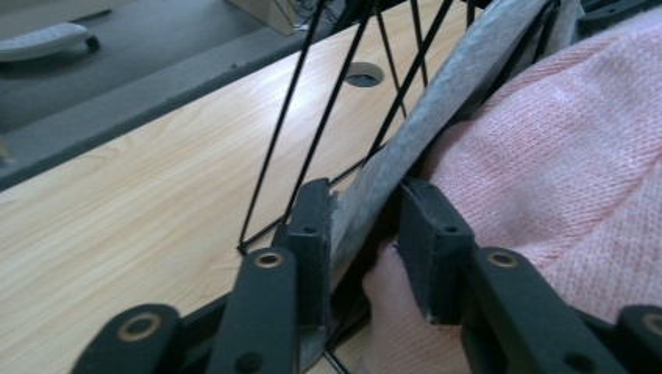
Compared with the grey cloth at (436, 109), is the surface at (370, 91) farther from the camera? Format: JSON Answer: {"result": true}
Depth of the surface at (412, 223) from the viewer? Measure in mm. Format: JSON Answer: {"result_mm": 90}
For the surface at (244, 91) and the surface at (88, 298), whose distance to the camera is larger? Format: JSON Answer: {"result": "surface at (244, 91)"}
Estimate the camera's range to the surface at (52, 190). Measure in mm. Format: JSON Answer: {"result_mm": 275}
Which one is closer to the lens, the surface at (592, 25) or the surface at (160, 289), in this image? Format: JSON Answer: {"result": "surface at (592, 25)"}
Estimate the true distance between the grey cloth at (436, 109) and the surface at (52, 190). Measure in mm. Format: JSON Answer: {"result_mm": 312}
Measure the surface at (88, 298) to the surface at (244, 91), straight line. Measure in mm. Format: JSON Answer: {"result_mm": 234}
